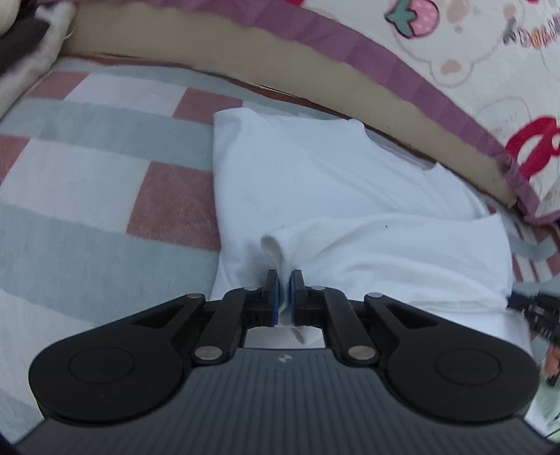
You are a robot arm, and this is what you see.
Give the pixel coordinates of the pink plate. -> I'd need a view that shows the pink plate, and this one doesn't.
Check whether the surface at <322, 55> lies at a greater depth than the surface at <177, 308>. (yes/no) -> Yes
